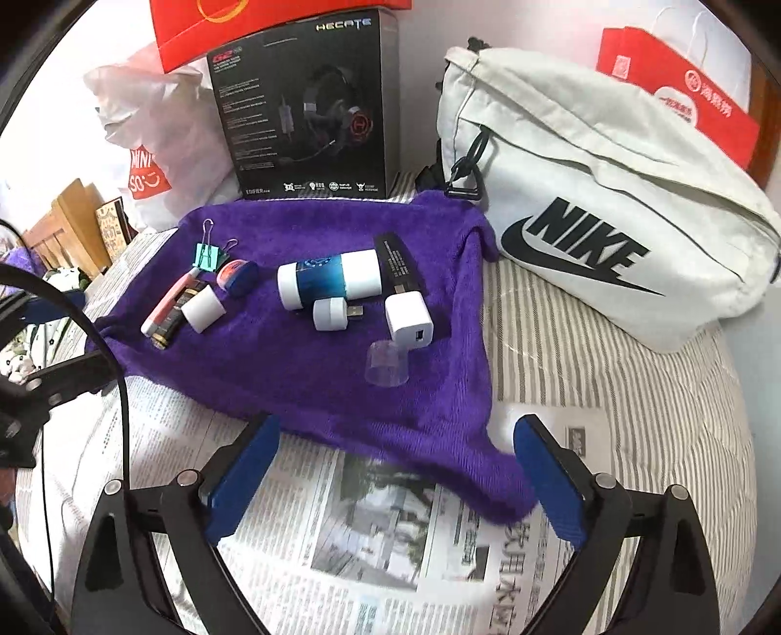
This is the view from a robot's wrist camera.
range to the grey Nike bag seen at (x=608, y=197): 15.9 cm
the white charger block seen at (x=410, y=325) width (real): 2.7 cm
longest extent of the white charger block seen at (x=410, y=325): 3.8 cm
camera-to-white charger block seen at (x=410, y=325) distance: 18.6 cm
